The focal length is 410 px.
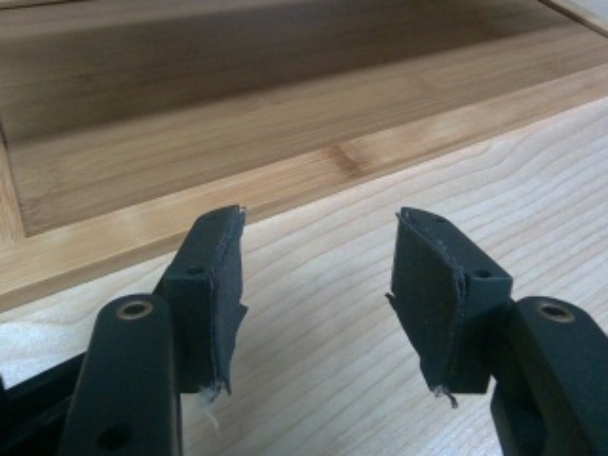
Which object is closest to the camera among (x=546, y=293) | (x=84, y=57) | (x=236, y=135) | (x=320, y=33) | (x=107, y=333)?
(x=107, y=333)

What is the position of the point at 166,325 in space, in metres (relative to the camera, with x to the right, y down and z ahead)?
(-0.023, 0.016, 0.067)

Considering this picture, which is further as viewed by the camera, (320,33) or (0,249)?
(320,33)

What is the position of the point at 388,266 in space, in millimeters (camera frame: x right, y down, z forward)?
(34, 16, 170)

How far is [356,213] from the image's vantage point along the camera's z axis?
0.186 metres

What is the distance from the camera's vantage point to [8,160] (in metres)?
0.166

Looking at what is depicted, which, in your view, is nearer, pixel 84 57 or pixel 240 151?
pixel 240 151

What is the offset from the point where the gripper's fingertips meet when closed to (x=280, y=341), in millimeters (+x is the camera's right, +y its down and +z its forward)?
(-12, 32, 29)

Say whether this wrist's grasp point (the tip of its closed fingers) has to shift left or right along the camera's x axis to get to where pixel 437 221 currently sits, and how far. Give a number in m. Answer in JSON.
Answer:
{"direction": "right", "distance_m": 0.028}

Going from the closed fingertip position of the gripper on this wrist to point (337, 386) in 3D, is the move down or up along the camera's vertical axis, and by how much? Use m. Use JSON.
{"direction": "down", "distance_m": 0.045}

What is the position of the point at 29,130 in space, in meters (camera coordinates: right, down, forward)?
(-0.126, -0.045, 0.182)

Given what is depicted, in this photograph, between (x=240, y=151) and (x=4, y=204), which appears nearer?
(x=4, y=204)

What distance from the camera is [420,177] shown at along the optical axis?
20.8 centimetres

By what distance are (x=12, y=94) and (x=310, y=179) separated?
155 mm

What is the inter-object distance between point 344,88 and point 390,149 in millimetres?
60

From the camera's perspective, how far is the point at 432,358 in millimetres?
86

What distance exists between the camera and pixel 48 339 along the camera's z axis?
130 mm

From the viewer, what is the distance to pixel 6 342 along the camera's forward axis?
127 millimetres

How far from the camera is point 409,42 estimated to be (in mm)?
289

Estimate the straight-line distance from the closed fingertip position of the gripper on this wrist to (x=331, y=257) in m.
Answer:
0.056

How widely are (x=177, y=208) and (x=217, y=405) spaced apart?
76 millimetres

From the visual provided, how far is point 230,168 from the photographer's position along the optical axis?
0.187 m

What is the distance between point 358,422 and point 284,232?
7.7cm

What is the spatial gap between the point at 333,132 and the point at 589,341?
0.545 feet

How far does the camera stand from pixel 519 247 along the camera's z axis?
188 mm

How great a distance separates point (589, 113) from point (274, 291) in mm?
247

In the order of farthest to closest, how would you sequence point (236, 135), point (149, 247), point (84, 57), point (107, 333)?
point (84, 57) > point (236, 135) > point (149, 247) > point (107, 333)
